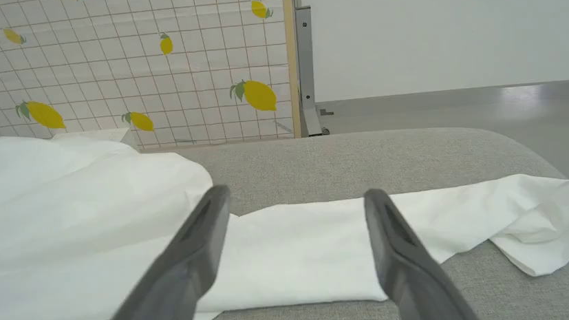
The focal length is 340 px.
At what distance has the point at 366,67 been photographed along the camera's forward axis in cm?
101.6

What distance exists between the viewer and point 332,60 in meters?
1.001

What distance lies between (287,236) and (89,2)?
0.764 m

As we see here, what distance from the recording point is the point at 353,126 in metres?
1.098

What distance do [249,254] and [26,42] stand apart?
0.868 metres

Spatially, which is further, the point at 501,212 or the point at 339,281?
the point at 501,212

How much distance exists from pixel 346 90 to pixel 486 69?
1.409 feet

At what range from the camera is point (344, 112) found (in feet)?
3.884

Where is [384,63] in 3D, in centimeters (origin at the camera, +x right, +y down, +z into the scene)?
(29.8, -28.7, 100.9)

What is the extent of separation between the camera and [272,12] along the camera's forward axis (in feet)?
2.496

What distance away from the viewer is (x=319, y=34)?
95.6 cm

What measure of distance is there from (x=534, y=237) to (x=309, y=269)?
182mm

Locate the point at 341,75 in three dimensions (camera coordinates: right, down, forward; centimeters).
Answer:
(17.4, -25.7, 102.7)

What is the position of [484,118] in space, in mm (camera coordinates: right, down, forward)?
(634, -131, 1064)

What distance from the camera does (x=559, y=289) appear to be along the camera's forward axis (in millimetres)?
232

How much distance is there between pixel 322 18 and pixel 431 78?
0.391 m

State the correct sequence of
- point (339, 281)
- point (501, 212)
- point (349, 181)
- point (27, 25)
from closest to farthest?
point (339, 281)
point (501, 212)
point (349, 181)
point (27, 25)

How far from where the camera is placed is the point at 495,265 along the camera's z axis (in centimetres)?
25.0

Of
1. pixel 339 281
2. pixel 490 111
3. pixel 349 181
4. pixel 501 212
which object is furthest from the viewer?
pixel 490 111

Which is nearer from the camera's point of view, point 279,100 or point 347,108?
point 279,100

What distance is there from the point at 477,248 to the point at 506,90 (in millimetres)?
1162

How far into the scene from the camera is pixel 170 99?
0.884 metres

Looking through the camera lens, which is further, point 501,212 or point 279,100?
point 279,100
